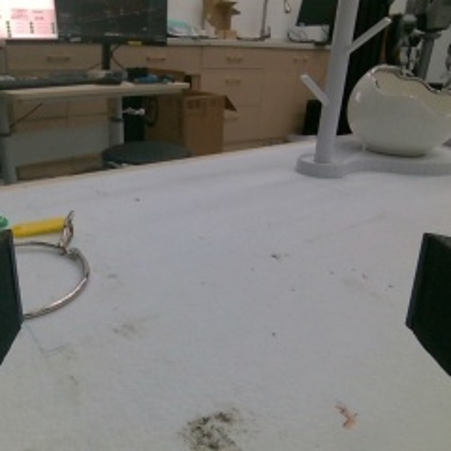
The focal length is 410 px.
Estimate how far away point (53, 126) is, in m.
2.120
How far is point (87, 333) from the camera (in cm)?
21.1
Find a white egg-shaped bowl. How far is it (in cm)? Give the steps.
Pixel: (403, 115)
Edge pixels: (352, 93), (446, 140)
Span in pixels = √((446 − 352)² + (140 − 93)²) = 105 px
True span ≈ 12.8 cm
Depth = focal length × true span / span in pixels = 410 × 12.8 / 105 = 50.0 cm
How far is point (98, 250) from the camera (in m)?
0.296
